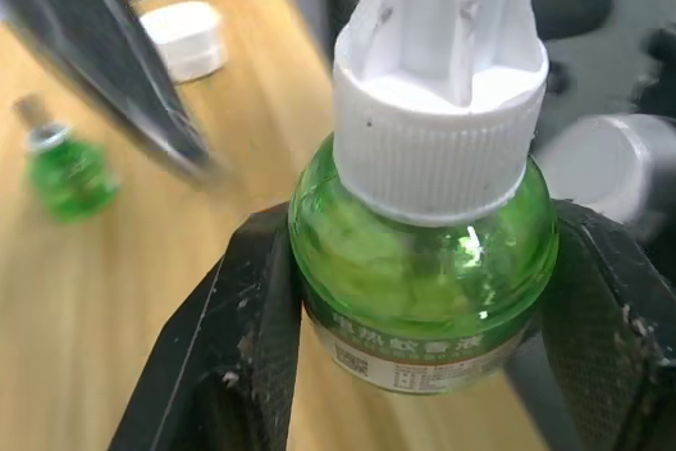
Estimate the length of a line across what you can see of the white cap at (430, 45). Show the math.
Real span ~ 2.5 cm
Edges: (336, 45), (540, 45)
Span in pixels = 540 - 336 = 204 px
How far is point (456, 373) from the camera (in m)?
0.07
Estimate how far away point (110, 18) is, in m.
0.07
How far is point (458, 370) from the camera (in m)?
0.07
